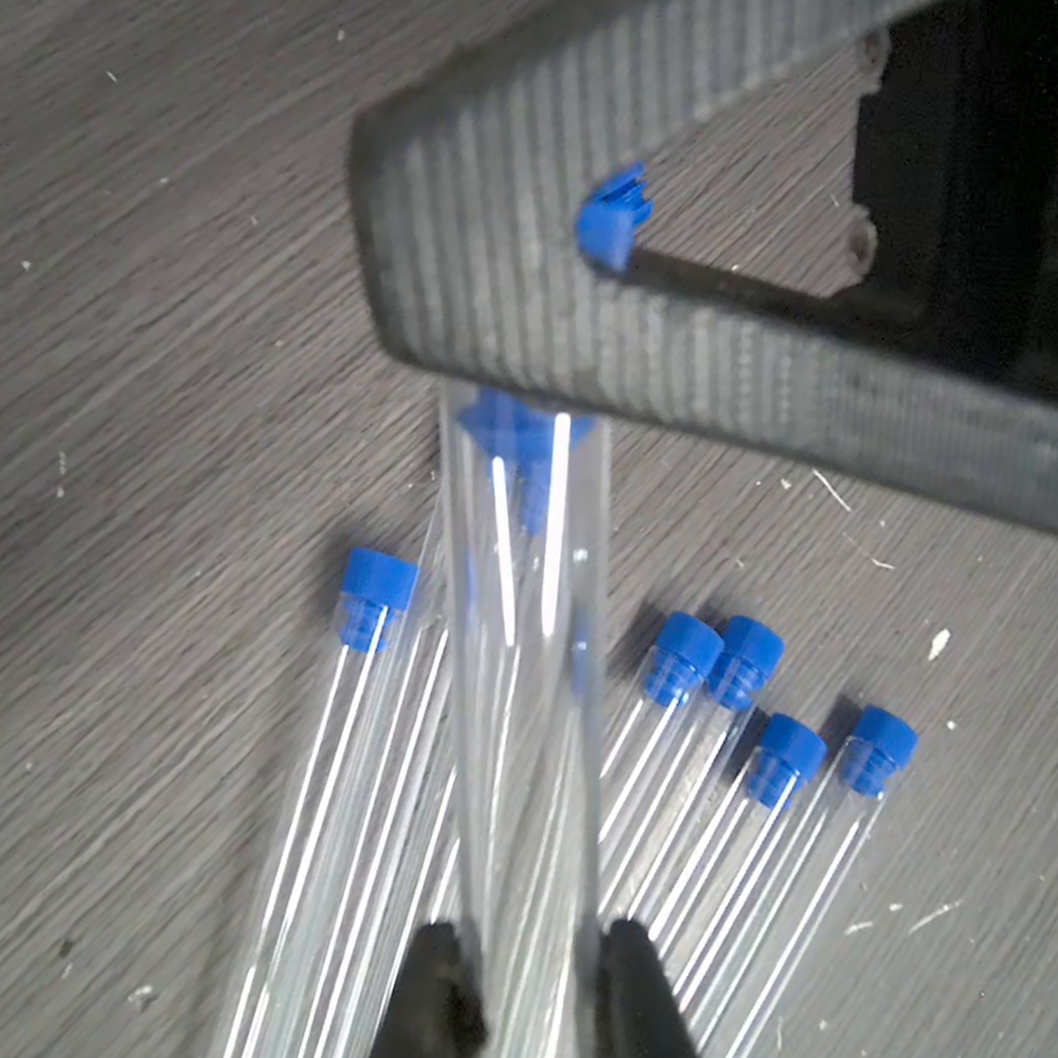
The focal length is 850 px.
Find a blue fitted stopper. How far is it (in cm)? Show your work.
Pixel: (379, 582)
Edge pixels: (360, 651), (386, 554)
Size in the image = sqrt((386 - 360)^2 + (651 - 554)^2) = 100 px
Physical size: about 2.1 cm
Distance from the camera = focal length * physical size / size in the image = 850 * 2.1 / 100 = 17.9 cm
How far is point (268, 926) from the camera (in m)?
0.183
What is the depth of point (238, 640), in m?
0.186
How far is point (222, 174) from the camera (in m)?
0.194
